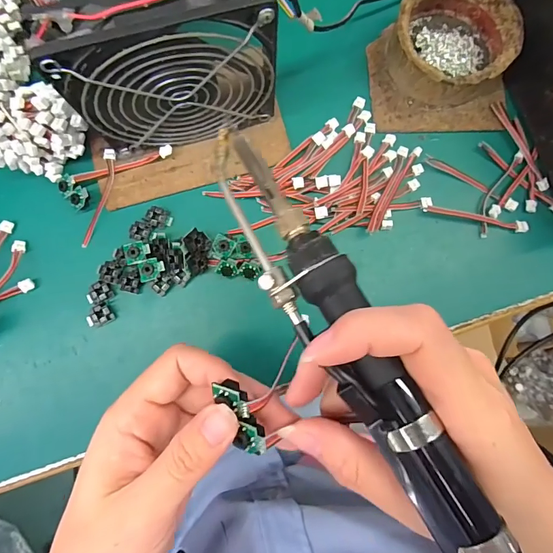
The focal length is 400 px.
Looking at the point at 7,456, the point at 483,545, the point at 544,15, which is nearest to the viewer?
the point at 483,545

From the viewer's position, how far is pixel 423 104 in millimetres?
293

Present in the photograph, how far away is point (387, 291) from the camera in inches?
11.24

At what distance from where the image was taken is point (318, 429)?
0.155 m

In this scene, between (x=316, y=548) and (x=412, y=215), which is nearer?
(x=316, y=548)

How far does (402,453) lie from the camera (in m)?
0.138

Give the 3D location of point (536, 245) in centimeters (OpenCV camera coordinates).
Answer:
(19.0, -2.4, 29.3)

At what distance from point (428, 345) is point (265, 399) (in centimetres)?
7.5

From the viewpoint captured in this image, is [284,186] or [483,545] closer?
[483,545]

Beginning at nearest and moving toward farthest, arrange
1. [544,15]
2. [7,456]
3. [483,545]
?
[483,545] < [544,15] < [7,456]

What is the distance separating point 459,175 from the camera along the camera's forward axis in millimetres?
296

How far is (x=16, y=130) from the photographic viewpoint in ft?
0.820

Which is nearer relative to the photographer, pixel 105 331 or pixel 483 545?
pixel 483 545

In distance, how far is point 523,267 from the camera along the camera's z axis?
0.292 meters

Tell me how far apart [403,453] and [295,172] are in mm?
203

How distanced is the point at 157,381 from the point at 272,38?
0.183m

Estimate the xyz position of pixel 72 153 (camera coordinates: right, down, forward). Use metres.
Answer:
(-0.145, -0.088, 0.270)

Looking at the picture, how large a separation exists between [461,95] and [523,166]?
0.071 meters

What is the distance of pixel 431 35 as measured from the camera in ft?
0.959

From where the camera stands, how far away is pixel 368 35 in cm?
30.0

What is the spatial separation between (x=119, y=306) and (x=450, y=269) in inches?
9.44

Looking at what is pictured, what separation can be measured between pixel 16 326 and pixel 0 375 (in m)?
0.034

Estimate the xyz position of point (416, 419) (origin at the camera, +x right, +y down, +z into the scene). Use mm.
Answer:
(47, 47, 139)
